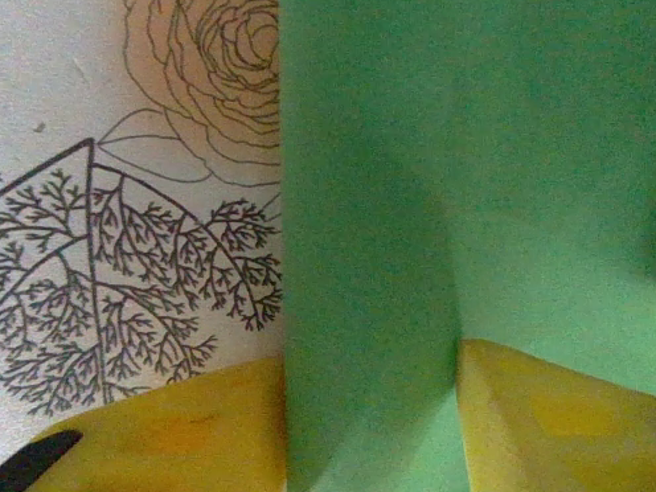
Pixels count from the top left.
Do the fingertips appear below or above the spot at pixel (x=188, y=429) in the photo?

above

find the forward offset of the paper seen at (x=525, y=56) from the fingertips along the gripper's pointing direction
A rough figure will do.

12 millimetres

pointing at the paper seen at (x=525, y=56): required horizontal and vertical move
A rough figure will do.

right 24 millimetres, then up 54 millimetres

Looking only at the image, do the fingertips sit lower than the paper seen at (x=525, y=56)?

yes

